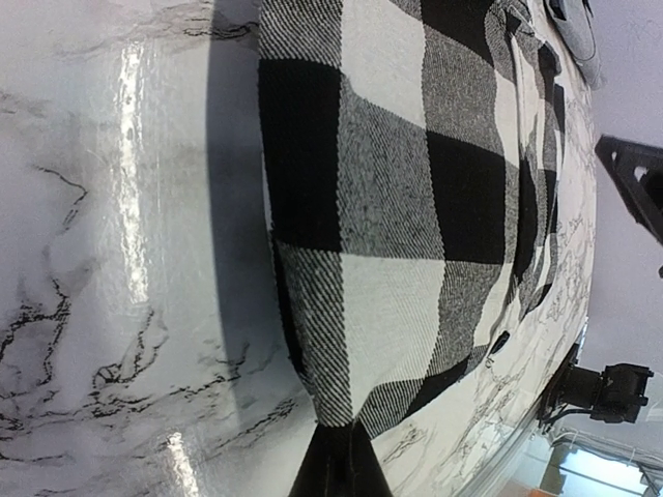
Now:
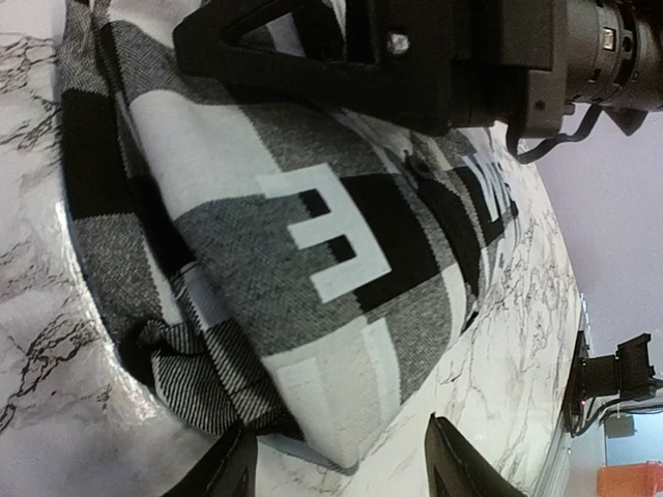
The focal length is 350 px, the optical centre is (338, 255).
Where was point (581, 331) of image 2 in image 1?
[577, 344]
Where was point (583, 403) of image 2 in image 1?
[558, 402]
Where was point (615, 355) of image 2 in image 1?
[601, 375]
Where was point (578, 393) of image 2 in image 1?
[558, 390]
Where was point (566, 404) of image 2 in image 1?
[546, 392]
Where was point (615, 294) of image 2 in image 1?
[616, 331]
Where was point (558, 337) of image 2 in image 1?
[564, 326]
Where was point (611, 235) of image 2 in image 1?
[634, 275]
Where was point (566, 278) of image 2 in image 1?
[584, 288]
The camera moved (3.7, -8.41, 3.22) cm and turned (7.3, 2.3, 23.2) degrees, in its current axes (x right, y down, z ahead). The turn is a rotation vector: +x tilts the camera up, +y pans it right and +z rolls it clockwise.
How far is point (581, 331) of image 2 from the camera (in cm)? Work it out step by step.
In image 1: (577, 344)
Lens distortion: too large to triangulate
Depth by eye ≈ 48.5 cm
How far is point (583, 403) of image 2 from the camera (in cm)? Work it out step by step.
In image 1: (558, 402)
Lens distortion: too large to triangulate
Depth by eye ≈ 37.8 cm
